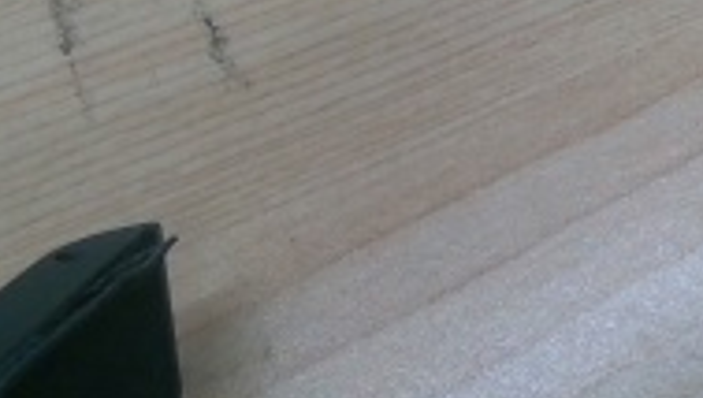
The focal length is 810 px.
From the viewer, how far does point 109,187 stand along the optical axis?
0.118 meters

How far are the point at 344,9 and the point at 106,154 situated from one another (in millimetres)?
42

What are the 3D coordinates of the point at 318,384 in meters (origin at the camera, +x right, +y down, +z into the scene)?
(-0.004, 0.023, 0.101)

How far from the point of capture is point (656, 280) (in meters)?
0.101

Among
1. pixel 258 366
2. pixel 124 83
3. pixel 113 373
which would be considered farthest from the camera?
pixel 124 83

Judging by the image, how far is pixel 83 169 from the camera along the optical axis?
0.120 m

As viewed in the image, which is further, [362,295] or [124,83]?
[124,83]

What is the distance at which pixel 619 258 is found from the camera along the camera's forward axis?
0.337 feet

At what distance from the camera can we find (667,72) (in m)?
0.115

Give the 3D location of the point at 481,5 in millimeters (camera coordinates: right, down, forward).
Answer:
(21, -30, 125)

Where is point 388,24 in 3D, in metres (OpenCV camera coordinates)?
(0.006, -0.027, 0.125)

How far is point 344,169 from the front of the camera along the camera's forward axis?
11.5 centimetres

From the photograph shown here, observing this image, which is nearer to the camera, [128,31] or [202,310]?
[202,310]

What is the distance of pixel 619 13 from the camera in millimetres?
121

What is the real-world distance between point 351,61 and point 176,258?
39 millimetres

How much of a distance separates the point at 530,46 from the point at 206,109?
4.9cm

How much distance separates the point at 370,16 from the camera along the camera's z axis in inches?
4.99

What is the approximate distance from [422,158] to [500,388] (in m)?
0.034

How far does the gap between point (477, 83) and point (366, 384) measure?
0.047m

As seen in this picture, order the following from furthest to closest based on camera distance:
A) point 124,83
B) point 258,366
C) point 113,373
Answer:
point 124,83 > point 258,366 > point 113,373

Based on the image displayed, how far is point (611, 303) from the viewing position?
100 mm

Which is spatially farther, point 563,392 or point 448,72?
point 448,72
